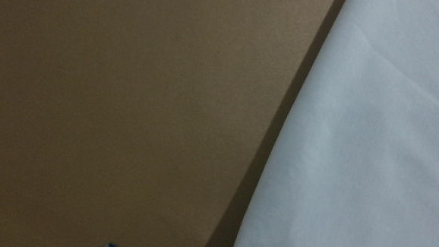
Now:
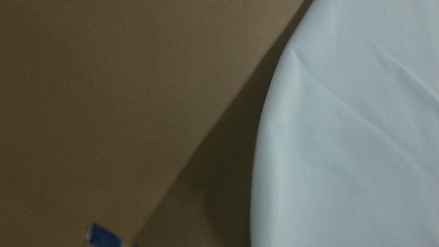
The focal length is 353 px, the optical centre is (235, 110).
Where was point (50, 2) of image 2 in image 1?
[23, 25]
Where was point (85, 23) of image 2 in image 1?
[79, 53]
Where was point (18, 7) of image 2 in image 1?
out of view
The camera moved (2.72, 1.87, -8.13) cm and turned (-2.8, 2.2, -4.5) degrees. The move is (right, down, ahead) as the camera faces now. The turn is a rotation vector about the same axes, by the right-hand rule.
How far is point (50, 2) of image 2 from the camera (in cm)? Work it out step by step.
In image 1: (23, 25)
Lens distortion: small
With the camera's turn undone = (23, 25) rotated by (2.8, -2.2, 4.5) degrees = (9, -13)
Shift in x = 9 - 50 = -41 px
Pixels from centre = 9 - 235 = -226 px
Depth = (focal length * move right - pixels from centre * move ahead) / shift = (353 * 2.72 - (-226) * (-8.13)) / (-41) = (960.16 - 1837.38) / (-41) = -877.22 / (-41) = 21.4 cm
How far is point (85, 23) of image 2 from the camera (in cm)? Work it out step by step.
In image 1: (79, 53)
Lens distortion: small
With the camera's turn undone = (79, 53) rotated by (2.8, -2.2, 4.5) degrees = (67, 21)
Shift in x = 67 - 85 = -18 px
Pixels from centre = 67 - 235 = -168 px
Depth = (focal length * move right - pixels from centre * move ahead) / shift = (353 * 2.72 - (-168) * (-8.13)) / (-18) = (960.16 - 1365.84) / (-18) = -405.68 / (-18) = 22.5 cm
